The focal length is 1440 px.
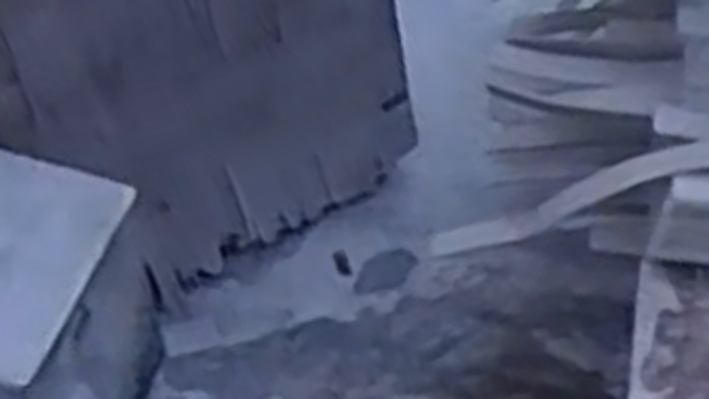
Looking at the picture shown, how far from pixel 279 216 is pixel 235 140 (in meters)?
0.149

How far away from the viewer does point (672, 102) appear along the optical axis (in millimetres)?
1498

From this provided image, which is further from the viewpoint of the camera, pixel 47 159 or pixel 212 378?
pixel 212 378

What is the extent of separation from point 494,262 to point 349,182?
210 millimetres

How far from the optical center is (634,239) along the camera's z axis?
1.498 meters

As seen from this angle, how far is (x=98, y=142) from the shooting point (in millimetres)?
1658

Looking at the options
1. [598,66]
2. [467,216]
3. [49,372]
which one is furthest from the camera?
[467,216]

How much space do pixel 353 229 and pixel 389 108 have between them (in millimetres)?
179

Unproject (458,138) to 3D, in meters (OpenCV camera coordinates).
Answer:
(0.138, -0.080, 1.895)

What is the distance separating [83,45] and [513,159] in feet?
1.617

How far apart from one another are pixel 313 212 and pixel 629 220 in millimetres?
489

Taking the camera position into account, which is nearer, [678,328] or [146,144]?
[678,328]

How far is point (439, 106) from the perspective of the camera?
80.98 inches

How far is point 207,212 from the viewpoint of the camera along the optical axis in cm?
178.0

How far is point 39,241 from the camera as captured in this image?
1395mm

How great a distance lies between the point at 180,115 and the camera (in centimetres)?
165.7

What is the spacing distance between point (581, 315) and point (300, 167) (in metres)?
0.388

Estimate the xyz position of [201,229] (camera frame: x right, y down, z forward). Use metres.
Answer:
(-0.190, 0.037, 1.793)

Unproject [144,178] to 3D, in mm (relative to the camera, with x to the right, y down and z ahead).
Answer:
(-248, -25, 1713)

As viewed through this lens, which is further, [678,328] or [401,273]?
[401,273]

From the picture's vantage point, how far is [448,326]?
174.8cm

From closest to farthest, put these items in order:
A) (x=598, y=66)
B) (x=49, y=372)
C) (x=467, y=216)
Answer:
(x=49, y=372) < (x=598, y=66) < (x=467, y=216)

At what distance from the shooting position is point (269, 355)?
1.736m
